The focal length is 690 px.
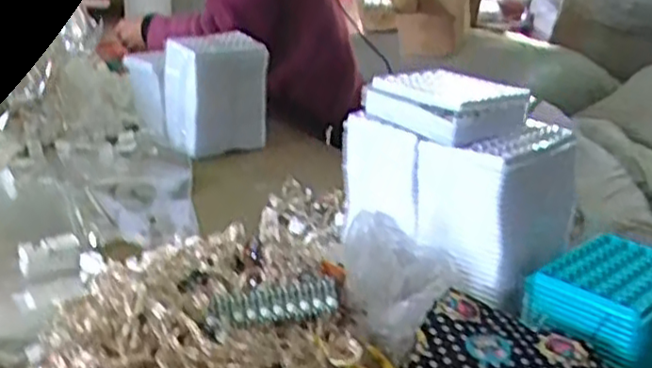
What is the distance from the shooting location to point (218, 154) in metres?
1.039

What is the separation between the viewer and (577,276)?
0.560 metres

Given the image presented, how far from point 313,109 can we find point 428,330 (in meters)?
0.981

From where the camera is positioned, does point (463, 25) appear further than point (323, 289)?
Yes

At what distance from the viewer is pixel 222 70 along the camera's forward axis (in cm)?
98.5

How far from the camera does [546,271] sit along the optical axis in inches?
22.07

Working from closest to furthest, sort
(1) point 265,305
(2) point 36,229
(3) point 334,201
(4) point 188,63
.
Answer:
(1) point 265,305
(2) point 36,229
(3) point 334,201
(4) point 188,63

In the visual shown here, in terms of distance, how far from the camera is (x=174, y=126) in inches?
40.84

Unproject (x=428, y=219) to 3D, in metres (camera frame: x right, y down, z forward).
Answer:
(0.091, 0.031, 0.614)

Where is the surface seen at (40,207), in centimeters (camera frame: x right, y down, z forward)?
(-32.1, 2.6, 77.6)

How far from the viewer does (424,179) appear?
602 millimetres

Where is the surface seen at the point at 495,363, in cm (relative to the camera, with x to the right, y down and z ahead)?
(11.8, 12.5, 48.2)

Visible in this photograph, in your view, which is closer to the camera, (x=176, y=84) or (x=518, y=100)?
(x=518, y=100)

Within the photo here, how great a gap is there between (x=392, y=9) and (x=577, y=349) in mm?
1979

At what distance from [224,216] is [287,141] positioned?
0.358 meters

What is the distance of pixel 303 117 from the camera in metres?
1.420

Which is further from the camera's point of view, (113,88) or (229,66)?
(113,88)

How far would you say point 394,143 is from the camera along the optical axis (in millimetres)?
619

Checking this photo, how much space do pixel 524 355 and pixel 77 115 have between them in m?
0.793

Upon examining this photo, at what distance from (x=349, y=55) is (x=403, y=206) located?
907 mm

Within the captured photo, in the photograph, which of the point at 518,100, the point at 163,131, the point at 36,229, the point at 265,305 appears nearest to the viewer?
the point at 265,305

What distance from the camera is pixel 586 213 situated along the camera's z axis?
181.5 cm

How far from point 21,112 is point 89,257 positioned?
42.1cm
